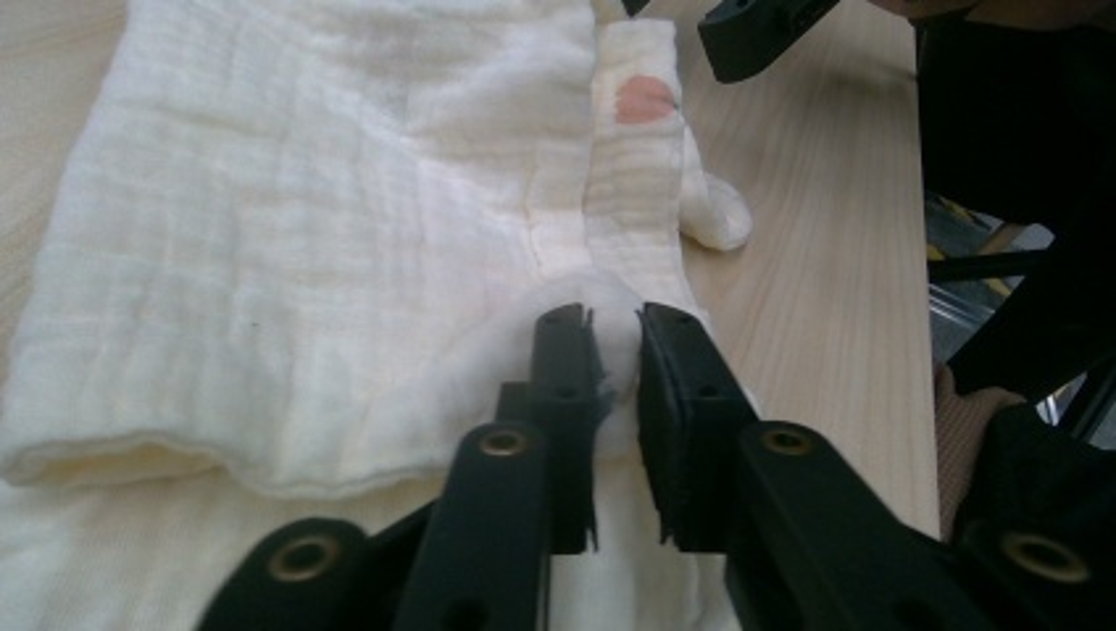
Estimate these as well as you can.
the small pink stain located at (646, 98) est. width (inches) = 0.6
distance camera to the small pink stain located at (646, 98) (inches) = 5.9
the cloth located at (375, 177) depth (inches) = 4.7
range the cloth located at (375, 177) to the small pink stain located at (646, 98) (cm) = 7.4
